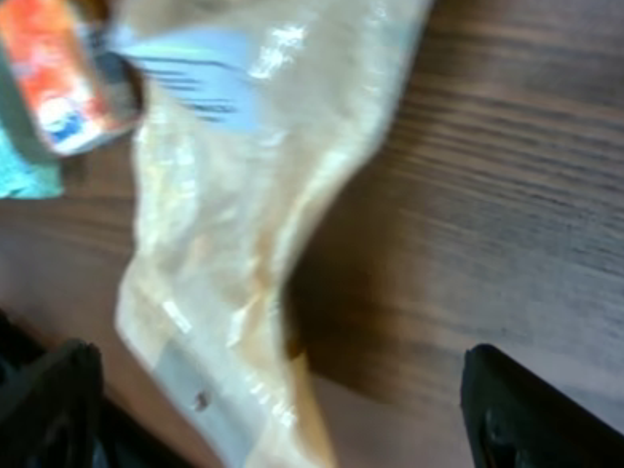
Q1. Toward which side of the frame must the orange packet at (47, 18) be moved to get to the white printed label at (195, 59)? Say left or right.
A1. right

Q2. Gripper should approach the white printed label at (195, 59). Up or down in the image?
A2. up

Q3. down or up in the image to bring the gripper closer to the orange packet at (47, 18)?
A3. up

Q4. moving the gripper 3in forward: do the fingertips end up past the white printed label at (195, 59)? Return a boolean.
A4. false

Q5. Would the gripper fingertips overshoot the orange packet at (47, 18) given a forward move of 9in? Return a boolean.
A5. true

